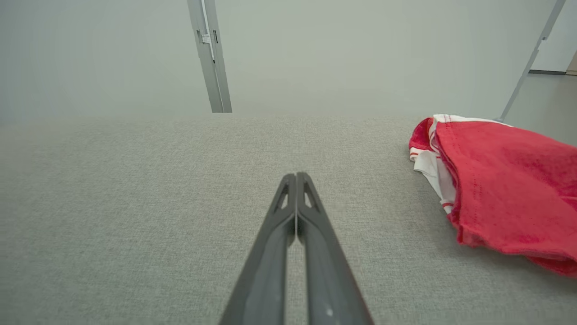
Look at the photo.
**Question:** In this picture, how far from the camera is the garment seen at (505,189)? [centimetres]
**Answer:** 18.7 cm.

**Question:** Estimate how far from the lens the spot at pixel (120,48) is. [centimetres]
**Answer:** 69.5 cm.

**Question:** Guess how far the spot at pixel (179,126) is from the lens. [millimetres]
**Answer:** 410 mm.

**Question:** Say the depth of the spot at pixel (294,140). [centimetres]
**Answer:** 35.3 cm.

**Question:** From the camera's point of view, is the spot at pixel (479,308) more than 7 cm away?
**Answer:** Yes.

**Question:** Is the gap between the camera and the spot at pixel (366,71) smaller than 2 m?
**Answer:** Yes.

